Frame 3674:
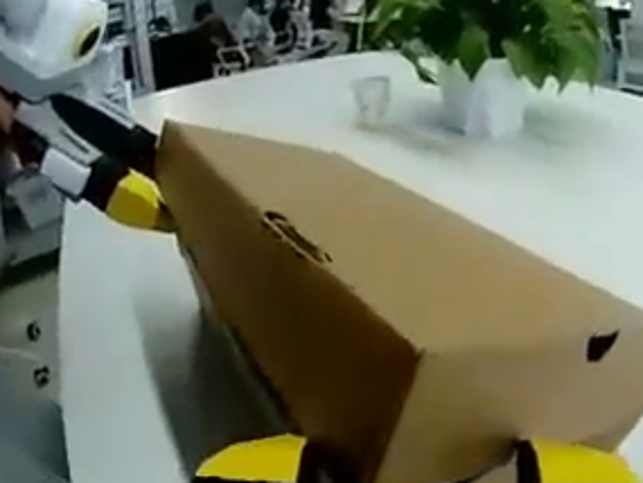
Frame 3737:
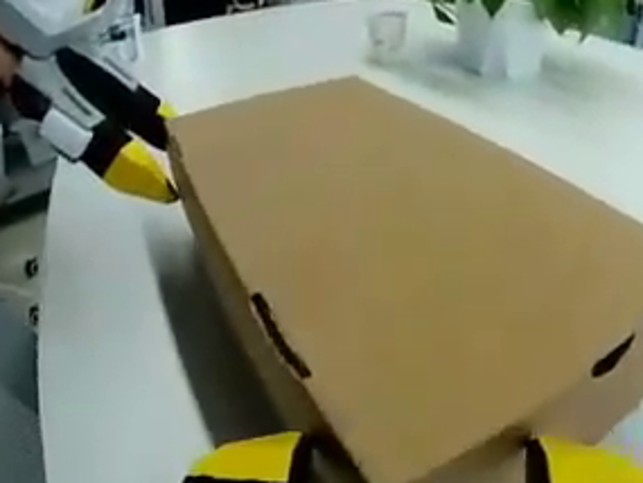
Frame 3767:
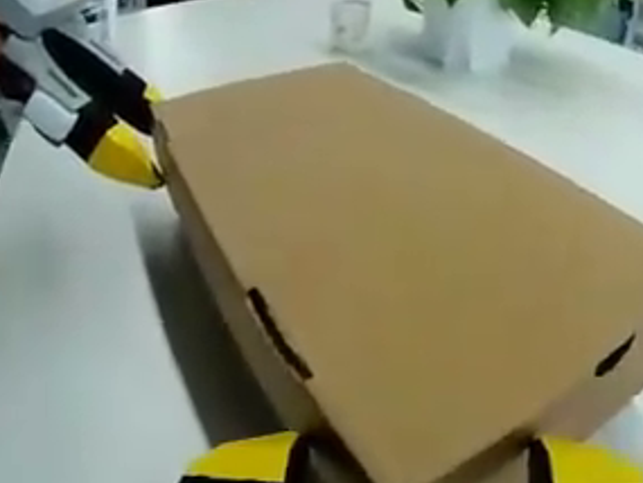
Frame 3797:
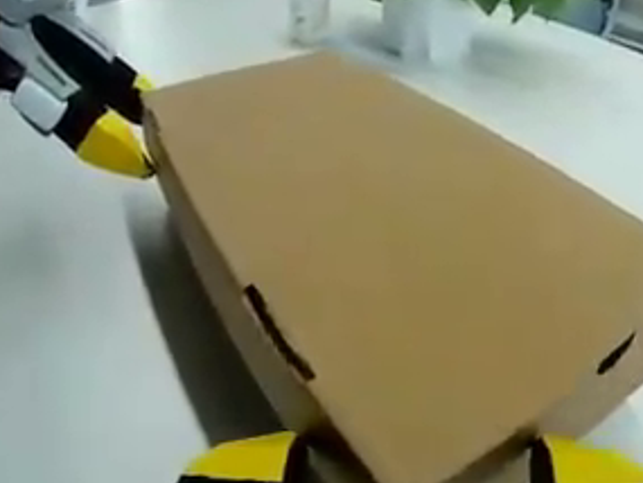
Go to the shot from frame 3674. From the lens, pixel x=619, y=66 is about 2.668 meters away.
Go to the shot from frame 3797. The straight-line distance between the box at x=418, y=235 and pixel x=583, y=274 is 0.056 meters.
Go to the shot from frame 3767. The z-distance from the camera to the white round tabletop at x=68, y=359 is 0.244 meters.
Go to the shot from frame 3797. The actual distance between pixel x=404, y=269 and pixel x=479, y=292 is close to 0.024 meters.
